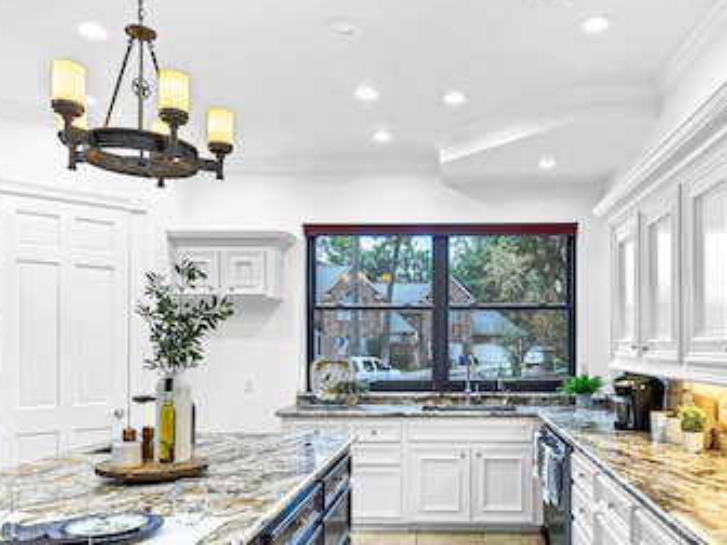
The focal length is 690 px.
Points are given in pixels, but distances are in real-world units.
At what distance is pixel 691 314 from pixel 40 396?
407 cm

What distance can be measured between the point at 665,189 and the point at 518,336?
2.85 metres

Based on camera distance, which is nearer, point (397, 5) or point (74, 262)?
point (397, 5)

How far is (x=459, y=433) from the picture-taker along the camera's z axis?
5036 millimetres

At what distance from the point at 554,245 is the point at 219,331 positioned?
116 inches

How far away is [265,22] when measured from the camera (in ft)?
11.9

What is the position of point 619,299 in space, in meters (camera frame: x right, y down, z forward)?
(1.56, 0.17, 4.09)

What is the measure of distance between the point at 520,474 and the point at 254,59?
131 inches

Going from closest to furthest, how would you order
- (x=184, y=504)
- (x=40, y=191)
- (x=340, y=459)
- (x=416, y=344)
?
(x=184, y=504)
(x=340, y=459)
(x=40, y=191)
(x=416, y=344)

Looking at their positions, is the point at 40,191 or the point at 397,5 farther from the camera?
the point at 40,191

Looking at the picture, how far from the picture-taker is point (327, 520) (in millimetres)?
3059

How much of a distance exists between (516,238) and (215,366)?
9.10ft

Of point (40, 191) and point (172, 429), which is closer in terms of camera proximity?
point (172, 429)

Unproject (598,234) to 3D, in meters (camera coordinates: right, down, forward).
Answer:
(1.97, -0.31, 5.67)

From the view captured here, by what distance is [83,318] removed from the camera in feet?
16.4

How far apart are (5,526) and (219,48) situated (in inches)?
110

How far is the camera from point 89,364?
497cm

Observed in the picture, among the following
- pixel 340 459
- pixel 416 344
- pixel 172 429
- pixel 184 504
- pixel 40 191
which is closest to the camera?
pixel 184 504

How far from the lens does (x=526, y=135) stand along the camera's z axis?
4.55 m

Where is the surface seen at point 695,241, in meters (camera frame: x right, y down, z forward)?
(1.37, -0.13, 2.77)

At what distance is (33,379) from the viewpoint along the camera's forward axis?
15.5ft

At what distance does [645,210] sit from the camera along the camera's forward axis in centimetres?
350

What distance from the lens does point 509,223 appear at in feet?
19.0
